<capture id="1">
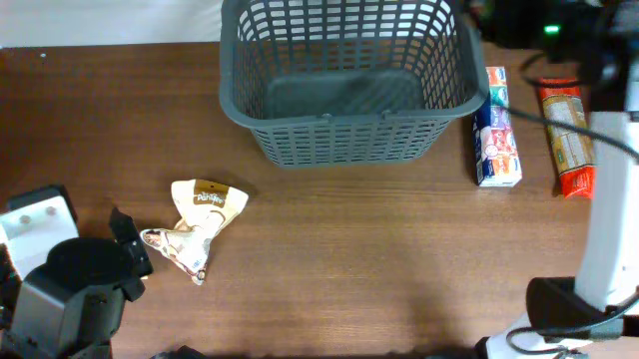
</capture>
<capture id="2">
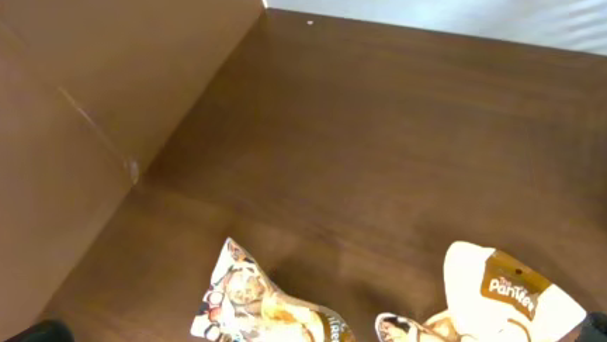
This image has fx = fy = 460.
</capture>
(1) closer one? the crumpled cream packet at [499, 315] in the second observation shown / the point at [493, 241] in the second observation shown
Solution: crumpled cream packet at [499, 315] in the second observation shown
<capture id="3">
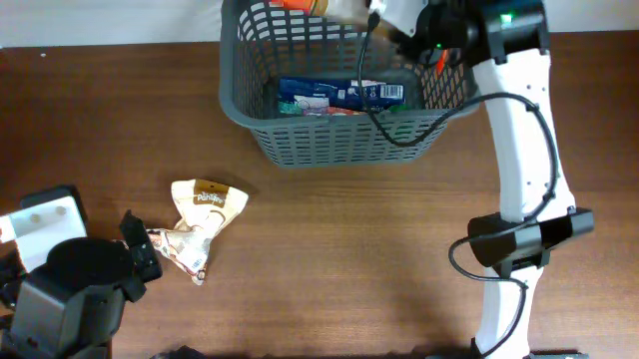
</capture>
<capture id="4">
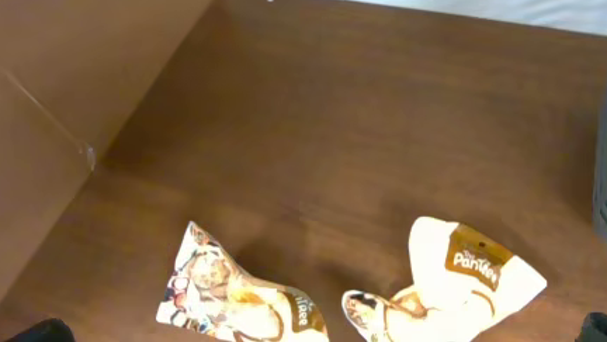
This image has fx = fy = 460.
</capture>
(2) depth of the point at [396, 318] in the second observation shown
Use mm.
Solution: 442
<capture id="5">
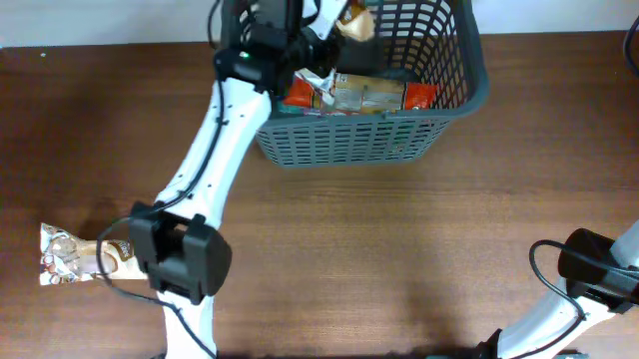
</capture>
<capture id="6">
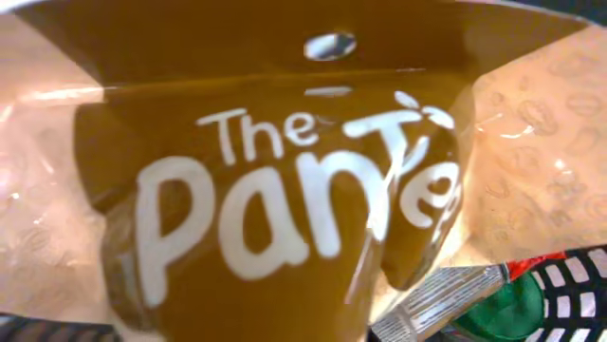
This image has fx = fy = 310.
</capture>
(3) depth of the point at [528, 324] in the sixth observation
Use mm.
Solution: 234
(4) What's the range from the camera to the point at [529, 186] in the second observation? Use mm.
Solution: 558
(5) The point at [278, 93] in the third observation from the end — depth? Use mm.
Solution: 708
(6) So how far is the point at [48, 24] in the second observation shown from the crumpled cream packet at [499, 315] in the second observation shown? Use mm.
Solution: 591
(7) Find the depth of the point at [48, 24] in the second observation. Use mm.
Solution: 553
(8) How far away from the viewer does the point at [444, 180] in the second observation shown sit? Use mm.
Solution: 593
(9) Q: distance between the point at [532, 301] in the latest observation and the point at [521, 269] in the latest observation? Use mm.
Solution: 32
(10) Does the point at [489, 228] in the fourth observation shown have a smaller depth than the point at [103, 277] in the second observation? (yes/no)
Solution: Yes.
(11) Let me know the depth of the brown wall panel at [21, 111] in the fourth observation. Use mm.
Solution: 586
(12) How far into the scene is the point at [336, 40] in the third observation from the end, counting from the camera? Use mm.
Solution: 746
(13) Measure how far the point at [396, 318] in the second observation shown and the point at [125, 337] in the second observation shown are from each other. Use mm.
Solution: 344
